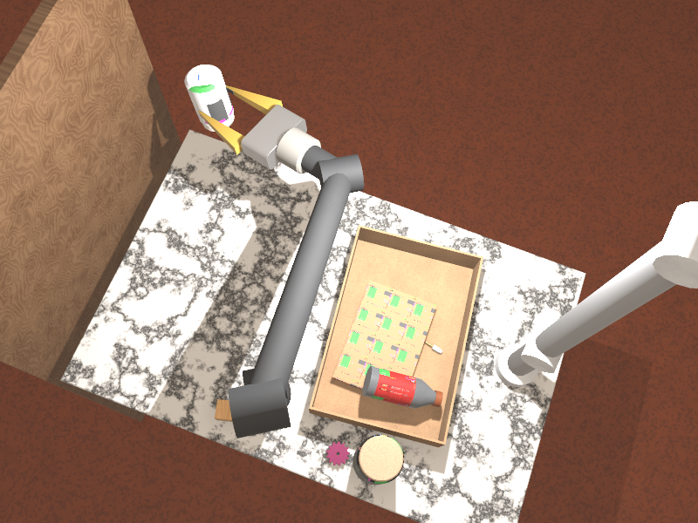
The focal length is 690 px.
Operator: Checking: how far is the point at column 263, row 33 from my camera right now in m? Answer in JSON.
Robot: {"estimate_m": 2.68}
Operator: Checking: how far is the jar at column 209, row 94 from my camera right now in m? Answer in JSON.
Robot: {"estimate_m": 1.27}
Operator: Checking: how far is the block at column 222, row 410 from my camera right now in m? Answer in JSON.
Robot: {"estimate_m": 1.31}
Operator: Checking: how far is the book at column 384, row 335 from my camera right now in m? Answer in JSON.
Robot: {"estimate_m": 1.39}
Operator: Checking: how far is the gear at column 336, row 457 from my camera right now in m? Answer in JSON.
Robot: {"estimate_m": 1.32}
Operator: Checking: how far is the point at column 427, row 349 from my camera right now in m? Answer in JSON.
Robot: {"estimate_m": 1.41}
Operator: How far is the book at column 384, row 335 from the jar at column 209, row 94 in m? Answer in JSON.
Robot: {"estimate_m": 0.57}
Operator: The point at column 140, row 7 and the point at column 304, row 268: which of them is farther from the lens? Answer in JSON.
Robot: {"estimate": "point at column 140, row 7"}
